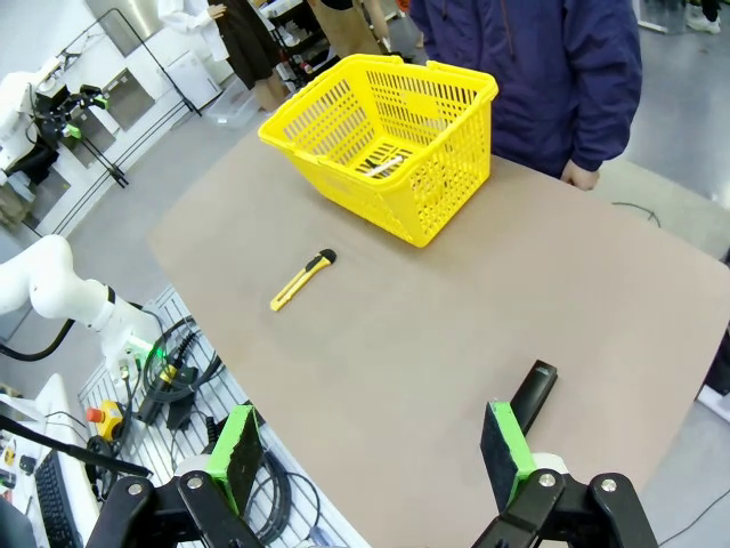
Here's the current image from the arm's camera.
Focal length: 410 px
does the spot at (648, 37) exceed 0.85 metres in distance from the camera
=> Yes.
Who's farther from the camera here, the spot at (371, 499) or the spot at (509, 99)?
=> The spot at (509, 99).
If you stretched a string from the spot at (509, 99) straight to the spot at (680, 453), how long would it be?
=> ~1.194 metres.
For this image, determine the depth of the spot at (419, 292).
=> ~0.616 metres.
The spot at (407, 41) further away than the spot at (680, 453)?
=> Yes.
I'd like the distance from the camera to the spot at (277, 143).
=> ~0.647 metres.
